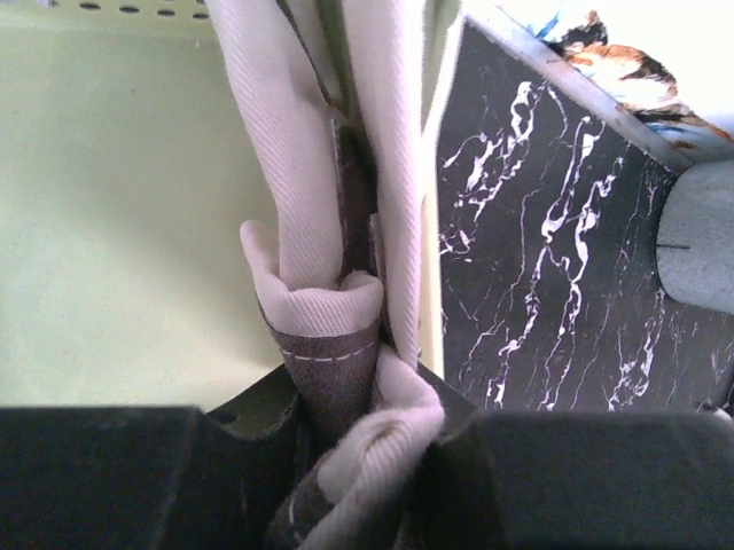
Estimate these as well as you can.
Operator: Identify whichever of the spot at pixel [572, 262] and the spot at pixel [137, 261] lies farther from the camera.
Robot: Probably the spot at pixel [572, 262].
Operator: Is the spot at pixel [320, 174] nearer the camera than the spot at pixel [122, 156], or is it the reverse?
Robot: The spot at pixel [320, 174] is closer to the camera.
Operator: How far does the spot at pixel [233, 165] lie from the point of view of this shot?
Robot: 237 mm or so.
